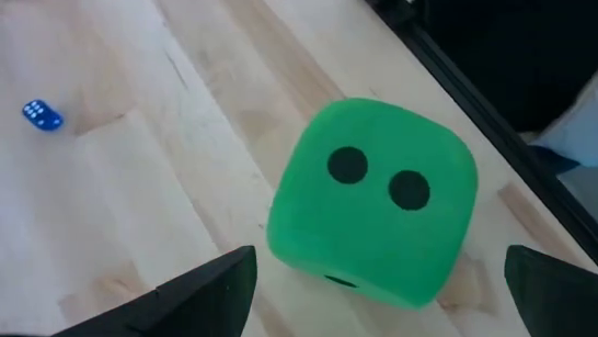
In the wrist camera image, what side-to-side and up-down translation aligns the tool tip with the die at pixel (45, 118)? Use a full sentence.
To line the gripper up with the die at pixel (45, 118), it should move 20.3 cm to the left and 2.7 cm up.
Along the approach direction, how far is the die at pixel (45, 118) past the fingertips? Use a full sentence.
For the fingertips to be even with the die at pixel (45, 118), the arm must advance 12.7 cm.
